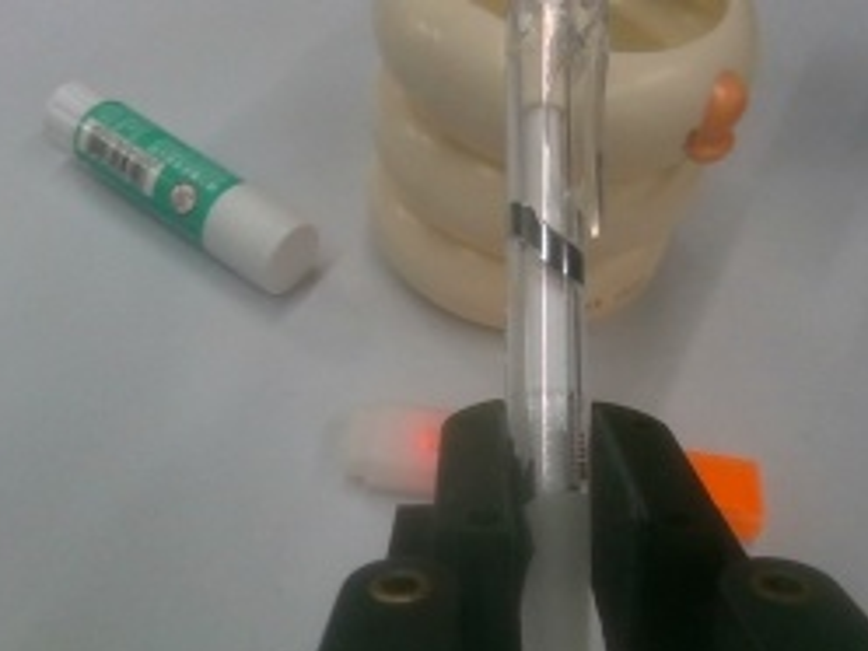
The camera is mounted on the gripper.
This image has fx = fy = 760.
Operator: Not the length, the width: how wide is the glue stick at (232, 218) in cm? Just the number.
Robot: 2.3
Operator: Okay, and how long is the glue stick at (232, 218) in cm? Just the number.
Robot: 10.1
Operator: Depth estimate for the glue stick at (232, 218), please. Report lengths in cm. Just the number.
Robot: 22.9
